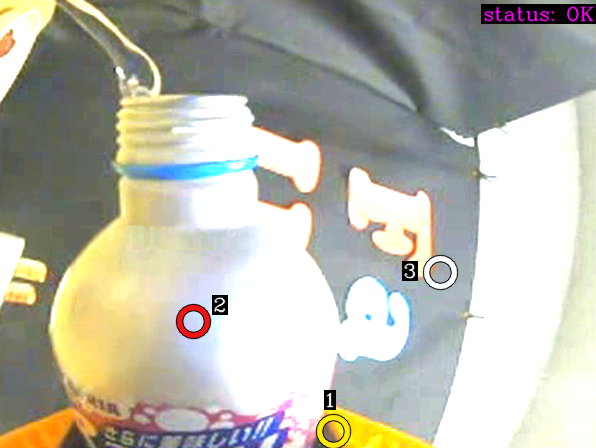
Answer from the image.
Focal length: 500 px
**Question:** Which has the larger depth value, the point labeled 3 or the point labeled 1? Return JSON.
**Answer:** {"value": "point labeled 3"}

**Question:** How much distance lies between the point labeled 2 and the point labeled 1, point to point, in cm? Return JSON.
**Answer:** {"value_cm": 6.4}

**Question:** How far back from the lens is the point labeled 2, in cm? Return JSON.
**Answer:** {"value_cm": 9.0}

